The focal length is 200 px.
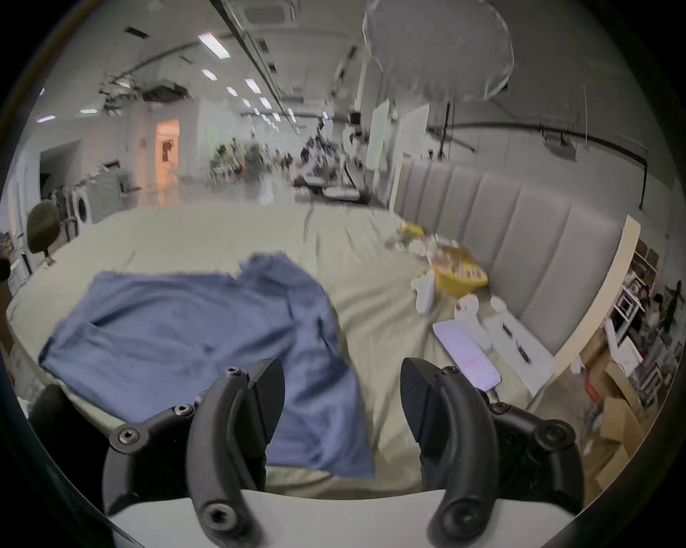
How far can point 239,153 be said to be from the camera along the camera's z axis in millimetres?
4906

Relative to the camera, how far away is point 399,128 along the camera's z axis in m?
2.95

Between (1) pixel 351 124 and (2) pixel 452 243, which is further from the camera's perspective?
(1) pixel 351 124

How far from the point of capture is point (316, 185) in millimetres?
3714

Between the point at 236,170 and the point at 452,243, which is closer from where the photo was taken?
the point at 452,243

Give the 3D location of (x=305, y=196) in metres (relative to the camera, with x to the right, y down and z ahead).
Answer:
(-0.662, -1.369, 3.357)

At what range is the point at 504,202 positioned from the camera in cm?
44.6

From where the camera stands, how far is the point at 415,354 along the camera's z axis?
1.016 feet

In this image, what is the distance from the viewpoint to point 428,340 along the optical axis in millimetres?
342

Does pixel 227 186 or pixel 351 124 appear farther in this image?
pixel 227 186

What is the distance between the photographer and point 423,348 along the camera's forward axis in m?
0.33

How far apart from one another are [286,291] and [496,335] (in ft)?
1.52

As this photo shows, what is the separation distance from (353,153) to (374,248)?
2431 millimetres

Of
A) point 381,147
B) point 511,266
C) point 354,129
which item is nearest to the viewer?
point 511,266

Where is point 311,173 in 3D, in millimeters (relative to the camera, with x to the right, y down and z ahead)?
(-666, -2109, 3861)

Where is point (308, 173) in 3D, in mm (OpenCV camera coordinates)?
(-717, -2085, 3811)

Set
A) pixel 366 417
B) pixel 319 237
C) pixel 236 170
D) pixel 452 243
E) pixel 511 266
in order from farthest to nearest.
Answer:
pixel 236 170 > pixel 319 237 > pixel 452 243 > pixel 511 266 > pixel 366 417

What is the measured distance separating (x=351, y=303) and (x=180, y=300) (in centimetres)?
35.0

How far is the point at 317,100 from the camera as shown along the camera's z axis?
5283 mm

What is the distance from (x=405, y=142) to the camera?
8.863 ft

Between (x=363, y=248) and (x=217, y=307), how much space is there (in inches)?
18.09

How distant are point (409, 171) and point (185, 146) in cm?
745.8

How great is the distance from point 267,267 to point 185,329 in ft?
0.73
